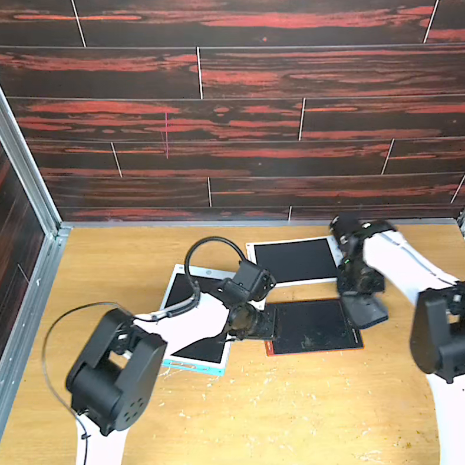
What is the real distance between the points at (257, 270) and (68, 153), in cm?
60.5
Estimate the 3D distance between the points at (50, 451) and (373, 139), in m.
0.979
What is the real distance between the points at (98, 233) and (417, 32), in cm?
90.9
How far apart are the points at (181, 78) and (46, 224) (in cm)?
59.8
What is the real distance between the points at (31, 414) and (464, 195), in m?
1.205
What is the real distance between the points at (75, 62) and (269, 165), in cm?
48.6
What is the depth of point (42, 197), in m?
1.154
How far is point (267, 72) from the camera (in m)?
0.898
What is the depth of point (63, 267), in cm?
114.3
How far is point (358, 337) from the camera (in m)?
0.995
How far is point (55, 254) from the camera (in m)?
1.191
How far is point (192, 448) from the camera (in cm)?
84.7
